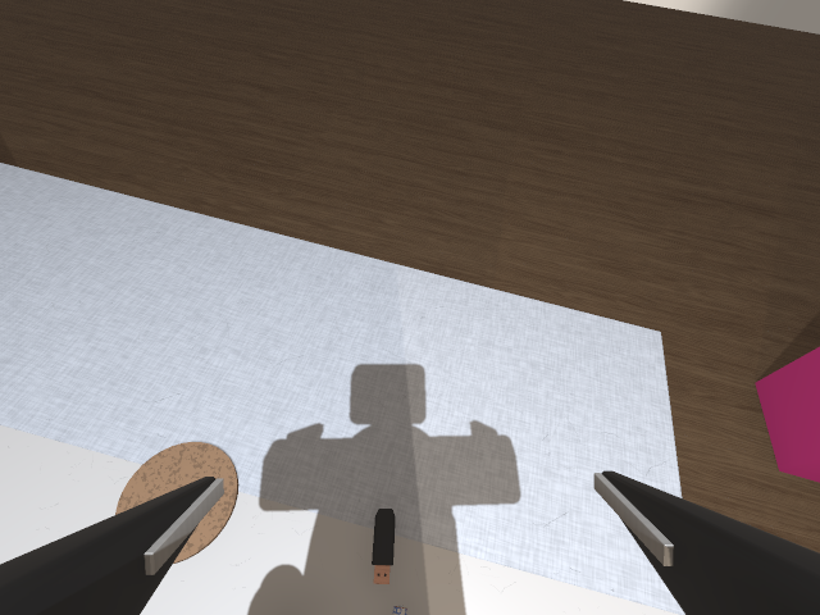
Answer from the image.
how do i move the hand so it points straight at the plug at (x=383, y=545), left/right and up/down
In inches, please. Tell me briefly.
Slide 0.8 in left and 5.9 in down.
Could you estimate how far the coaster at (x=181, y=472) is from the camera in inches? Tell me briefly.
13.4 in, roughly.
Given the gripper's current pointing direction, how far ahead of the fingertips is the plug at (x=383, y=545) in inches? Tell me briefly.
About 7.5 in along the axis.
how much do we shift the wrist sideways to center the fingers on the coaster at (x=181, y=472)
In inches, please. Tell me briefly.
Something like 7.7 in left.
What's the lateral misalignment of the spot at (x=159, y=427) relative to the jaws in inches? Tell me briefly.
9.0 in left or so.
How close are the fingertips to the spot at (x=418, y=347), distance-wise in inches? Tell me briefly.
Estimated at 12.6 in.
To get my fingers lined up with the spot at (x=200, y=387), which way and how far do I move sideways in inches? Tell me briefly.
Something like 8.0 in left.
